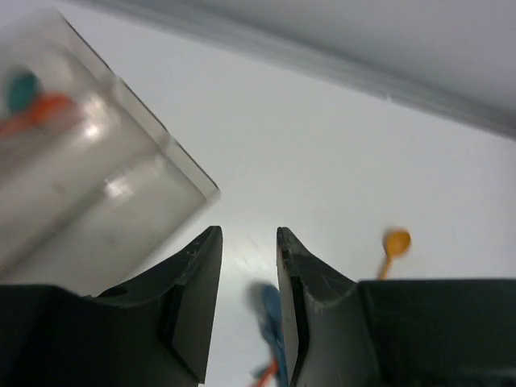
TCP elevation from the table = 0.235 m
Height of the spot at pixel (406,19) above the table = 0.089 m
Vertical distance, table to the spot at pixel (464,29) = 0.110 m
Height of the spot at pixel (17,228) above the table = 0.000 m
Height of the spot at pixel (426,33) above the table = 0.082 m
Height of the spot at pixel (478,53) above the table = 0.085 m
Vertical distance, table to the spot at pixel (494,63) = 0.080 m
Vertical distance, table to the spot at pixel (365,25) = 0.055 m
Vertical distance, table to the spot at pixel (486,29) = 0.123 m
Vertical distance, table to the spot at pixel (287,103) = 0.000 m
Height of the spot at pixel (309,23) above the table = 0.024 m
